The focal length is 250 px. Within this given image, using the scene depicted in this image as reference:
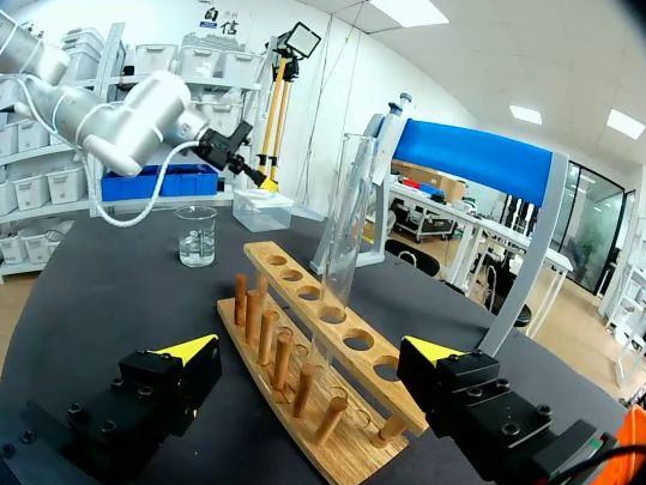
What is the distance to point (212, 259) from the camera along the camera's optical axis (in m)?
0.379

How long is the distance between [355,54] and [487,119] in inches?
148.51

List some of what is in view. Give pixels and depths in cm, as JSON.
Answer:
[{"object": "rack", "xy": [307, 368], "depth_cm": 14.4}]

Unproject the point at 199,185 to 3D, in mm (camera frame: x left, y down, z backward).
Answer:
(824, -394, -1527)

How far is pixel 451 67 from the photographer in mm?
2624

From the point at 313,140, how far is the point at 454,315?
8.453ft

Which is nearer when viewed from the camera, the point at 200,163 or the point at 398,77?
the point at 200,163

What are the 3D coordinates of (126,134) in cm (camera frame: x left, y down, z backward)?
(27.3, -15.6, -25.1)

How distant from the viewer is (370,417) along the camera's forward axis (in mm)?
168

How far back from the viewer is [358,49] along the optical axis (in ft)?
7.899

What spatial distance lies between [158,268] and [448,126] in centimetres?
46.1

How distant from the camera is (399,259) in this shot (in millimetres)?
525

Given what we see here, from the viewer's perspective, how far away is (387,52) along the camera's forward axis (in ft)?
8.669

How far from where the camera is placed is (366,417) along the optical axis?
167mm

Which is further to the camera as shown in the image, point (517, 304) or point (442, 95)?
point (442, 95)

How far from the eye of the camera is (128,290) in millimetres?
265

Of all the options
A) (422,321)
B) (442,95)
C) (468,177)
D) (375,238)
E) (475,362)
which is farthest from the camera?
(442,95)

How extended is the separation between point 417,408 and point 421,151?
29.4 cm
